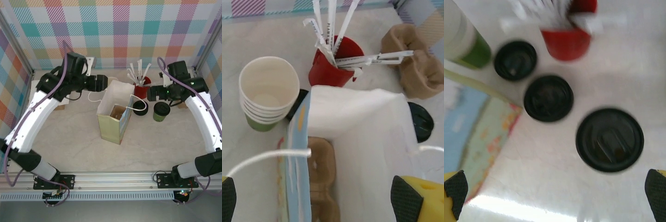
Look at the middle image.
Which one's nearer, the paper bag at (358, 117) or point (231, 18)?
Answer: the paper bag at (358, 117)
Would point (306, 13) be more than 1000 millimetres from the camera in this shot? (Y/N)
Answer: N
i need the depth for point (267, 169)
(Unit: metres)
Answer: about 0.417 metres
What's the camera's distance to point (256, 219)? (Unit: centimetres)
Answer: about 37.9 centimetres
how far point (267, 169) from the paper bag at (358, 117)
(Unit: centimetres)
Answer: about 22.4 centimetres
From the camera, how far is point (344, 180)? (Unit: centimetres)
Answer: about 39.8 centimetres
